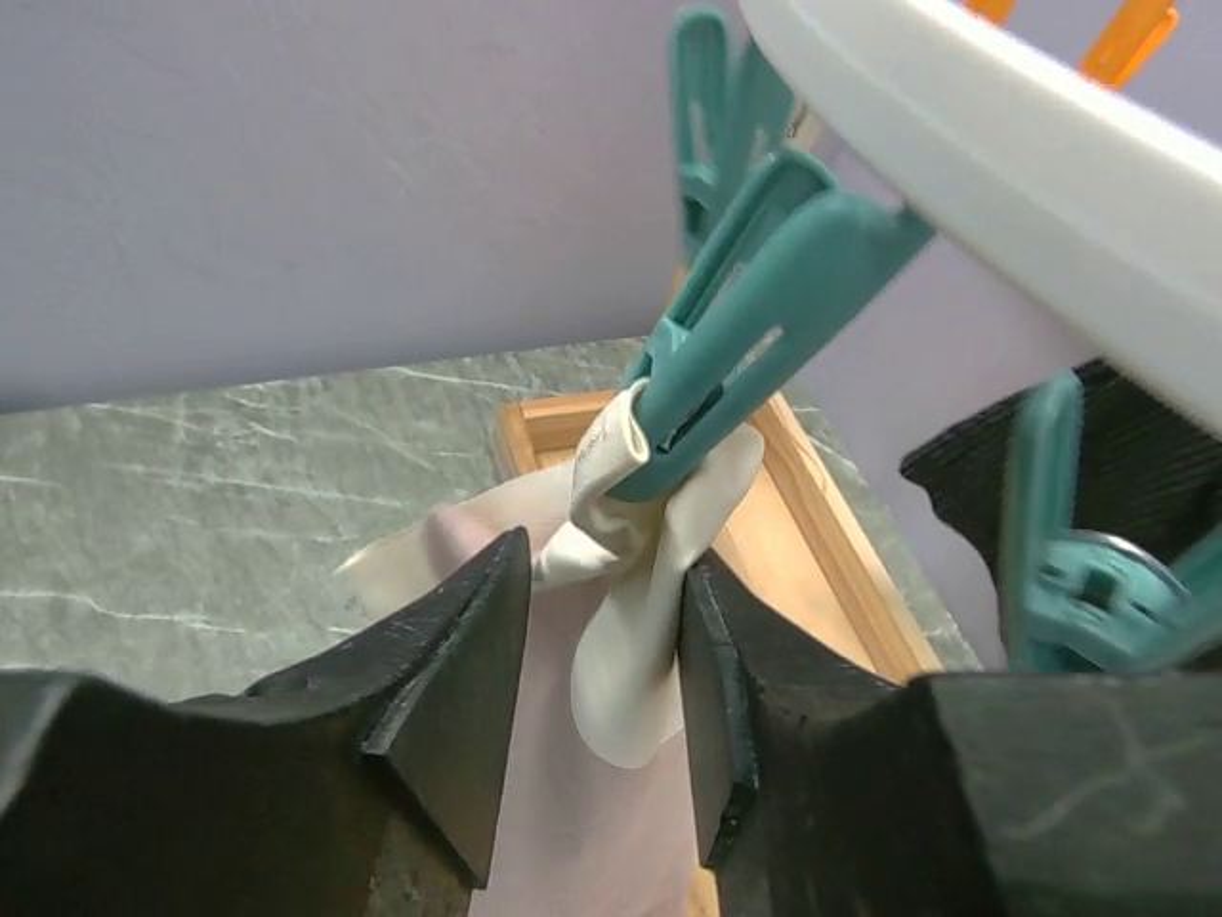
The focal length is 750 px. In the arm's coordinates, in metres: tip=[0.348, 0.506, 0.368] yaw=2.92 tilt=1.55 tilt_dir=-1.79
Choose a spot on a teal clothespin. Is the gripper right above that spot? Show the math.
Teal clothespin: pixel (736, 325)
Where the gripper would land: (598, 546)
Error right in the picture ≈ 0.006 m
Error up in the picture ≈ -0.003 m
Picture right, in the arm's axes = (cos(yaw), sin(yaw)) = (cos(2.92), sin(2.92)) = (-0.976, 0.220)
Picture up, in the arm's axes = (-sin(yaw), cos(yaw)) = (-0.220, -0.976)
Move = error right · picture right + error up · picture up = 0.006 · (-0.976, 0.220) + (-0.003) · (-0.220, -0.976) = (-0.005, 0.004) m
Goal = tip + move = (0.348, 0.506) + (-0.005, 0.004) = (0.343, 0.510) m
Distance to move = √((-0.005)² + 0.004²) = 0.006 m
Lined up (within 0.02 m)? 0.006 < 0.02, so yes
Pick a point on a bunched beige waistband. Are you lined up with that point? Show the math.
Bunched beige waistband: pixel (621, 650)
Where the gripper would land: (598, 546)
Error right in the picture ≈ 0.006 m
Error up in the picture ≈ -0.020 m
Picture right, in the arm's axes = (cos(yaw), sin(yaw)) = (cos(2.92), sin(2.92)) = (-0.976, 0.220)
Picture up, in the arm's axes = (-sin(yaw), cos(yaw)) = (-0.220, -0.976)
Move = error right · picture right + error up · picture up = 0.006 · (-0.976, 0.220) + (-0.020) · (-0.220, -0.976) = (-0.001, 0.021) m
Goal = tip + move = (0.348, 0.506) + (-0.001, 0.021) = (0.347, 0.527) m
Distance to move = √((-0.001)² + 0.021²) = 0.021 m
Lined up (within 0.02 m)? 0.021 ≥ 0.02, so no
